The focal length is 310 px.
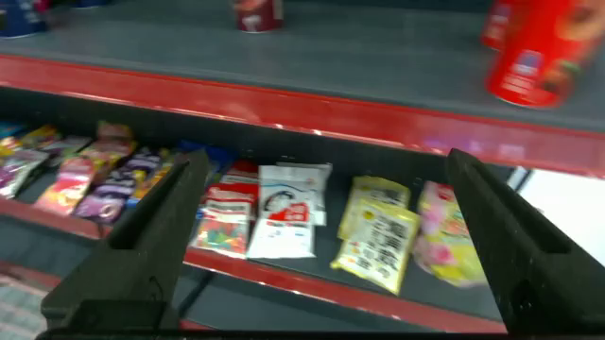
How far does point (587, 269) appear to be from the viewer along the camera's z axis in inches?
2.83

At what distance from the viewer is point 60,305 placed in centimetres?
6.4

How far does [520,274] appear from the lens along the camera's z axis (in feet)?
0.267

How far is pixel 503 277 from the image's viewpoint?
8.9cm

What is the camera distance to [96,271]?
0.071 meters

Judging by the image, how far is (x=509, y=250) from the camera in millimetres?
86
